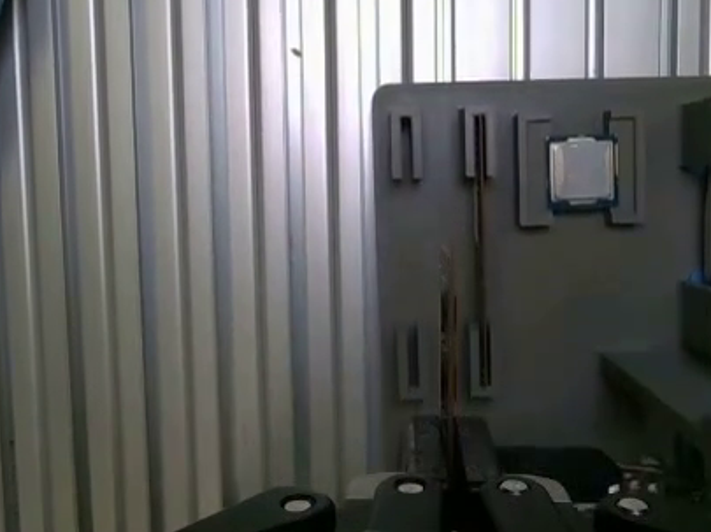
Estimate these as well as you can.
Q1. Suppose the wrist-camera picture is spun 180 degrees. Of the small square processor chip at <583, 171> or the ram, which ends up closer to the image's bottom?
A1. the small square processor chip

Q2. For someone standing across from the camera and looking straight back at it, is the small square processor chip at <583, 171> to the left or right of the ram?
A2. left

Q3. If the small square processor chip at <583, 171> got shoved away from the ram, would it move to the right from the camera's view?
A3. yes

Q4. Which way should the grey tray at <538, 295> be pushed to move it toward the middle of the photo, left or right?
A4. left

